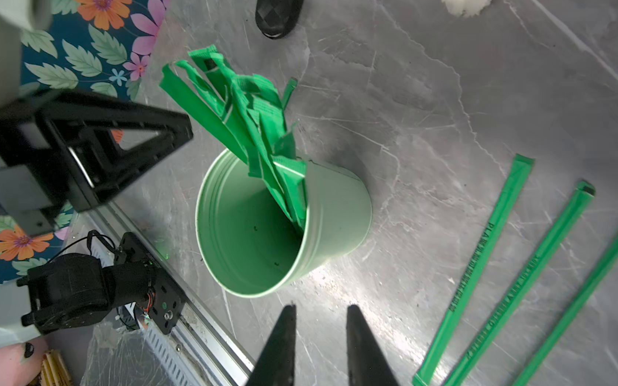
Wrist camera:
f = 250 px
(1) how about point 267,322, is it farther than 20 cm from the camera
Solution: Yes
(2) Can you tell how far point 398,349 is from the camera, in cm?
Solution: 27.4
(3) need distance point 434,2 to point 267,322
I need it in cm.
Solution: 42.5
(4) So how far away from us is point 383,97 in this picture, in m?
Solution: 0.291
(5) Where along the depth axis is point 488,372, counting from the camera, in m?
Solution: 0.238
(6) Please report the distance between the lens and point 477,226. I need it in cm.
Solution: 24.5
